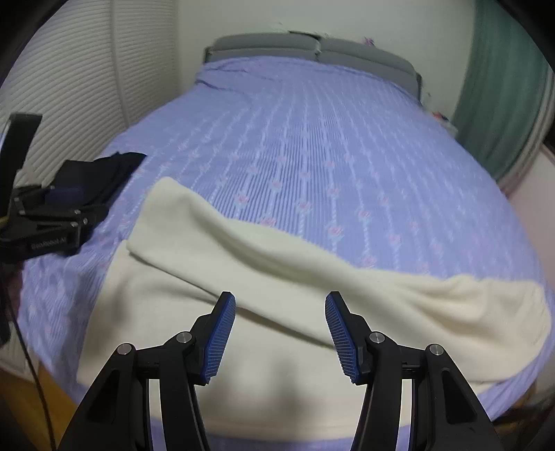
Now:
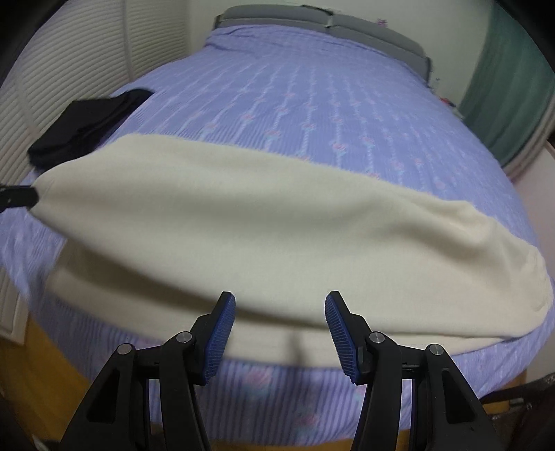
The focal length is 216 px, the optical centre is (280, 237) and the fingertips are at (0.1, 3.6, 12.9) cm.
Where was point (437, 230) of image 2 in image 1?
[435, 312]
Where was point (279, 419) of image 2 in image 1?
out of view
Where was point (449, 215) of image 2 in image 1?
[445, 295]
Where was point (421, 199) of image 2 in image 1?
[418, 285]
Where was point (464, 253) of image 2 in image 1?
[461, 326]
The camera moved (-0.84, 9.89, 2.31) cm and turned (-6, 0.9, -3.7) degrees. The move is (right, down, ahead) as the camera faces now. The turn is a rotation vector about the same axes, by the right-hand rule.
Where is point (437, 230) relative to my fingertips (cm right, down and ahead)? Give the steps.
Match in image 1: (435, 312)
Lens distortion: too large to triangulate
Depth: about 21.7 cm
Right of the camera: about 19.6 cm
Down from the camera: about -0.8 cm
Offset = (right, down, depth) - fingertips = (19.6, -0.8, 21.7) - (0.1, 3.6, 12.9) = (19.5, -4.4, 8.8) cm
Is that point where the fingertips would close? no
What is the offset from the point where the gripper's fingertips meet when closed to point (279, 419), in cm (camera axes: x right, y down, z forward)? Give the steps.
Match in image 1: out of view, so can't triangulate
Depth: about 13.6 cm
Right of the camera: about 0.0 cm
Down from the camera: about 15.8 cm
Offset = (right, down, depth) - fingertips = (0.0, 15.8, 13.6) - (0.1, 3.6, 12.9) = (-0.1, 12.2, 0.7) cm
Is that point where the fingertips would close? no
